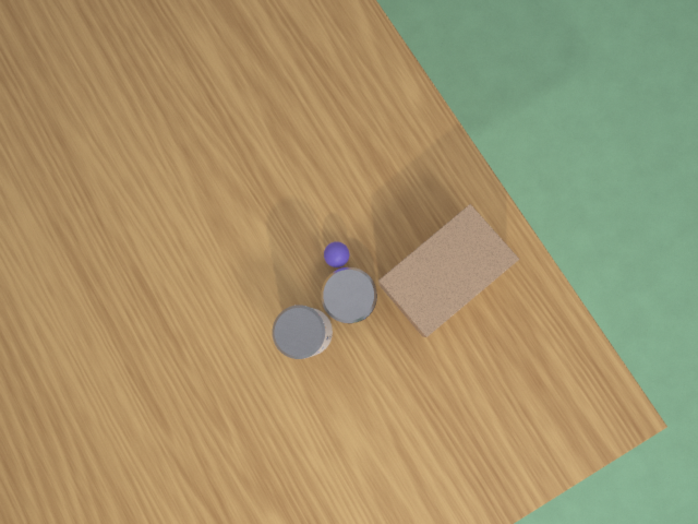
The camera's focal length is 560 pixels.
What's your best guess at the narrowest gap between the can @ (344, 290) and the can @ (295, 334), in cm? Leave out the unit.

0.5

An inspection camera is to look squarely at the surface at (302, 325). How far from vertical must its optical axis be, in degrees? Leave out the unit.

0

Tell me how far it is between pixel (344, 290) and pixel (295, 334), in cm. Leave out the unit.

11.7

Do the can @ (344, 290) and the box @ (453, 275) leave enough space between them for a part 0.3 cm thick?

yes

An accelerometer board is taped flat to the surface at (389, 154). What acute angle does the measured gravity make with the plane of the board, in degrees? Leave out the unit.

90

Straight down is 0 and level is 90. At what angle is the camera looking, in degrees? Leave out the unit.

8

